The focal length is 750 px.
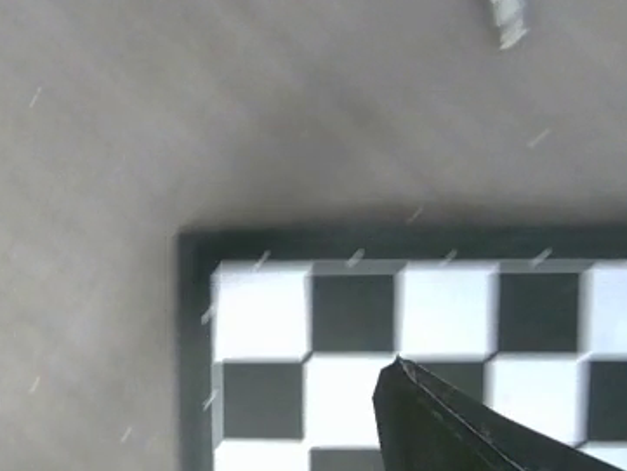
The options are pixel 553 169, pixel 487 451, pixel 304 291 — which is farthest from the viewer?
pixel 553 169

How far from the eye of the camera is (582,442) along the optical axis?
1.015 ft

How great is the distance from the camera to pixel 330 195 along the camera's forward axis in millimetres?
316

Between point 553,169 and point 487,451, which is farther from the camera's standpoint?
point 553,169

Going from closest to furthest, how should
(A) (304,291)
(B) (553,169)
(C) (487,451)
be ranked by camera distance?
(C) (487,451)
(A) (304,291)
(B) (553,169)

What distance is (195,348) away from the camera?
0.29 meters

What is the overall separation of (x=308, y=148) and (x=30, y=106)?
11.6 centimetres

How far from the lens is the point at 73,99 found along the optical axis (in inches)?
11.93

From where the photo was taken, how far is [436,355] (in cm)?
30.2

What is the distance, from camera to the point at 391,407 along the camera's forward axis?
0.14 metres

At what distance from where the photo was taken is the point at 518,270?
0.30 metres

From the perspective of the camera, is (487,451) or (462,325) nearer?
(487,451)

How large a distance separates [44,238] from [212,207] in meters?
0.07

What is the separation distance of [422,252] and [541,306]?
50 mm

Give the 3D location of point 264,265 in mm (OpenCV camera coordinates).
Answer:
(-20, 12, 294)

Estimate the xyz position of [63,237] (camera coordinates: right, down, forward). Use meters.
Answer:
(-0.105, 0.000, 0.306)

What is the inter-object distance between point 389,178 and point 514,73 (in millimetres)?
64

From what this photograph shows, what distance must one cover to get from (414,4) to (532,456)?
0.814ft

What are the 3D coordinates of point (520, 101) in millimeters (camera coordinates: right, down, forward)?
(81, -53, 321)

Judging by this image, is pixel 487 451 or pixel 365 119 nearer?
pixel 487 451

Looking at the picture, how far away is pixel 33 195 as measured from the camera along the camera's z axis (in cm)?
30.4

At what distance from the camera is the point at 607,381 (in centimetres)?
30.9

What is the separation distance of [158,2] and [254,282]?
0.393ft
